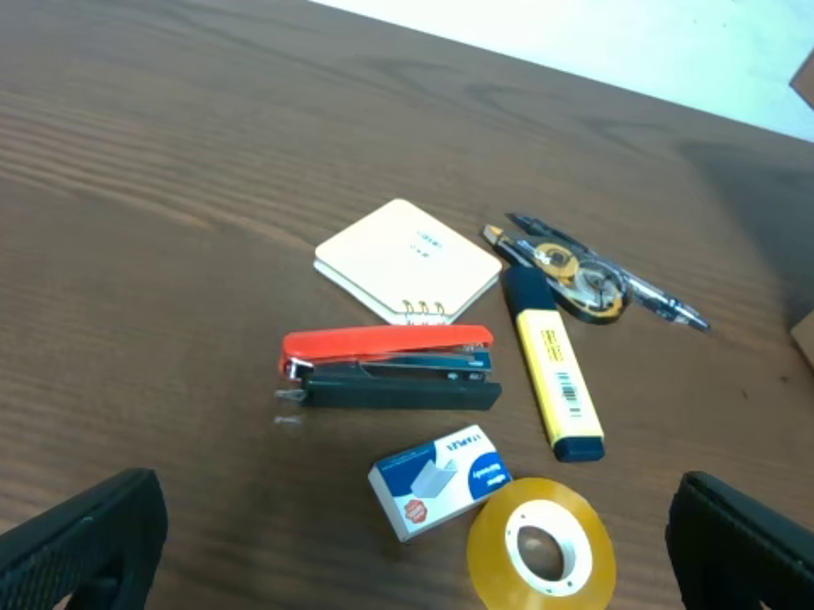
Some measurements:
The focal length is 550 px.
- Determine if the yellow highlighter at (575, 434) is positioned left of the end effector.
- nope
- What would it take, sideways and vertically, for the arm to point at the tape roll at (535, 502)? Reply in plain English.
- Go 50 mm to the right and 96 mm down.
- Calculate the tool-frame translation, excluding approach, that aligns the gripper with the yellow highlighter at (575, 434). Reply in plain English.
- The in-plane displacement from the gripper axis to the yellow highlighter at (575, 434) amounts to 75 mm to the right and 92 mm down.
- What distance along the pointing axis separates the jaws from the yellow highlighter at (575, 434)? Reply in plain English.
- Something like 130 mm.
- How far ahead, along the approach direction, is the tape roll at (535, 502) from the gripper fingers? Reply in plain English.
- 93 mm ahead.
